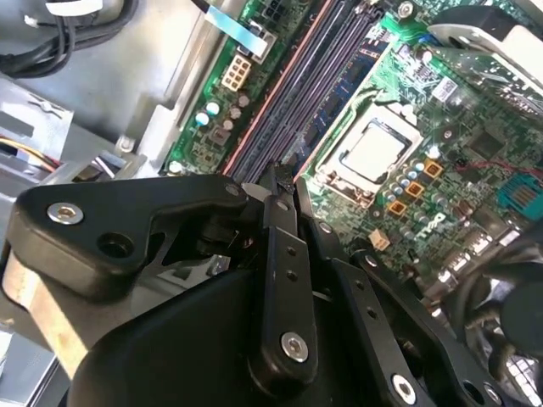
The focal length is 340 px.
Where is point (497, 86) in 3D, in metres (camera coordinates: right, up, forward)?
(0.118, 0.061, 0.172)

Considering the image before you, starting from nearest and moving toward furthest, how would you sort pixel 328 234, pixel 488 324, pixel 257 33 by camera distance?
pixel 328 234, pixel 257 33, pixel 488 324

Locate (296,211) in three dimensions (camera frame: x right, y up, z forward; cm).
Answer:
(1.1, -0.4, 14.2)

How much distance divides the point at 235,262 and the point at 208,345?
0.049 metres

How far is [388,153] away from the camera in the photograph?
23.0 cm

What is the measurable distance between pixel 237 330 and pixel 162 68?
0.657 feet

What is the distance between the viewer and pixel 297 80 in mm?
203

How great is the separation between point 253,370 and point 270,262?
0.029 meters

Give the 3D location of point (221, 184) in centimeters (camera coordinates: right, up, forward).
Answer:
(-1.6, 0.6, 11.3)

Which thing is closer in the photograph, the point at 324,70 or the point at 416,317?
the point at 416,317

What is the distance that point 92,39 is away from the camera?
20.3cm

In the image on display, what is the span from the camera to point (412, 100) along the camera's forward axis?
8.57 inches

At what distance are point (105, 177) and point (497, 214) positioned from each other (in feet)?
0.945

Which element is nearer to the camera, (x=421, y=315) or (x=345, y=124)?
(x=421, y=315)

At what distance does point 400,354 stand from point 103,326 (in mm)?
62

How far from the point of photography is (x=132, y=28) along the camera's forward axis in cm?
20.8

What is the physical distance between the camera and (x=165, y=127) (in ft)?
0.751

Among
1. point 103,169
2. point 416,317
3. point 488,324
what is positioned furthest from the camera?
point 103,169

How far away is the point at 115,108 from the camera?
232 mm

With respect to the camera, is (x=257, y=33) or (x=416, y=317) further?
(x=257, y=33)

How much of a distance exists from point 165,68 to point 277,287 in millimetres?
193

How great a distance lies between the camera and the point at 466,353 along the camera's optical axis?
0.287 ft

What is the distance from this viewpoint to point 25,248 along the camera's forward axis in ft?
0.212
